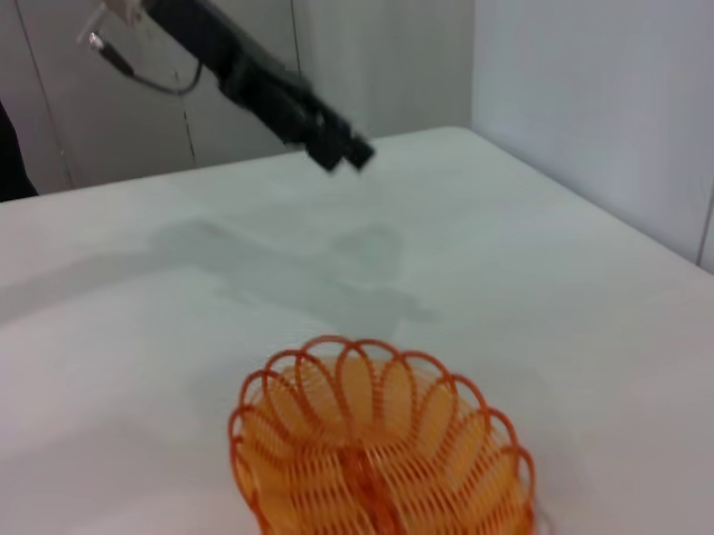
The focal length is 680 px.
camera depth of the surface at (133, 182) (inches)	30.6
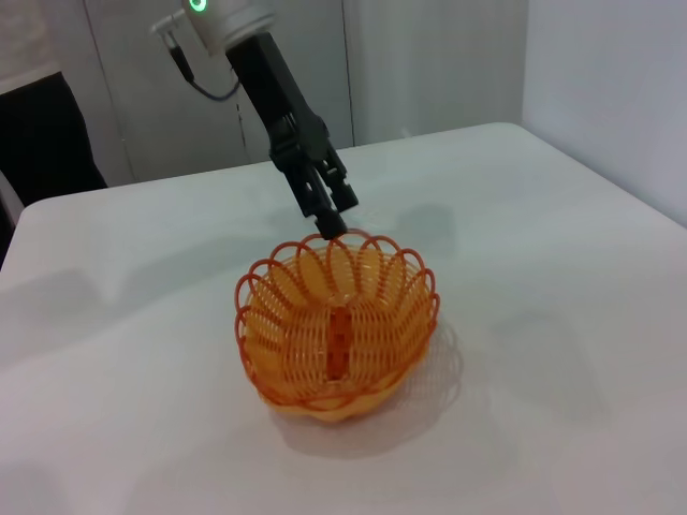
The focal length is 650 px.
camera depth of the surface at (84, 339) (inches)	19.8
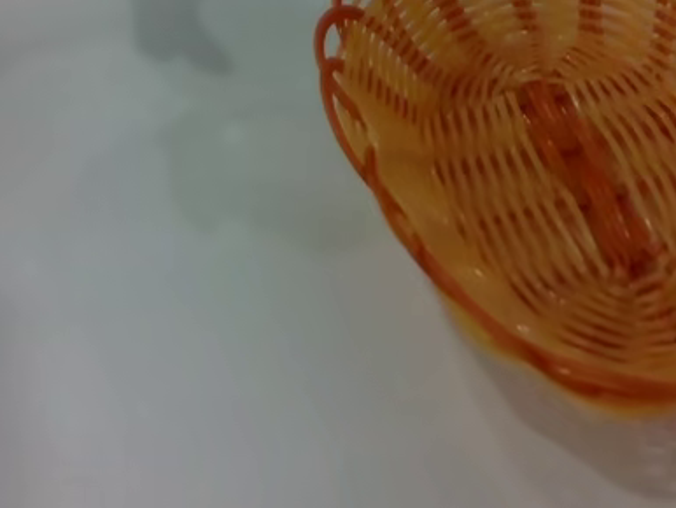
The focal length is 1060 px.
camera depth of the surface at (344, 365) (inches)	11.7
